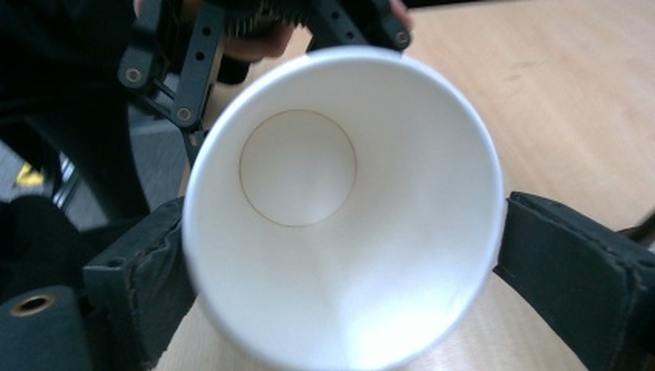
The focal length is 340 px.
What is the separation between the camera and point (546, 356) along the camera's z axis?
6.33 inches

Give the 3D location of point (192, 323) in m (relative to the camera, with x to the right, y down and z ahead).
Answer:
(-0.073, 0.075, 0.181)

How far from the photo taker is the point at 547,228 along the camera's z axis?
7.0cm

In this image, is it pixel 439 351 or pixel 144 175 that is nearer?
pixel 439 351

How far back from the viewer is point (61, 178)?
1063mm

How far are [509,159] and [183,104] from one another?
0.224 metres

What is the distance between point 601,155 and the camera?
0.243m

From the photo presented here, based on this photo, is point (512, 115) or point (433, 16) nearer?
point (512, 115)

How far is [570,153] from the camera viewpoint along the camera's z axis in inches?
9.66

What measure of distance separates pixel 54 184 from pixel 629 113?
1350mm

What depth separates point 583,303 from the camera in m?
0.065

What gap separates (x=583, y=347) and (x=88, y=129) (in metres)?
0.436

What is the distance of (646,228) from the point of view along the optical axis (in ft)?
0.494

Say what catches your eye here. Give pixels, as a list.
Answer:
- cup [340,209]

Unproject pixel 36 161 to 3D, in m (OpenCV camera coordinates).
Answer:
(-0.871, -0.071, 0.998)

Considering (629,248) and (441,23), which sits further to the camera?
(441,23)

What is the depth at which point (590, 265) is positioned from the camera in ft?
0.206

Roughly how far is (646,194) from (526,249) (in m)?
0.217
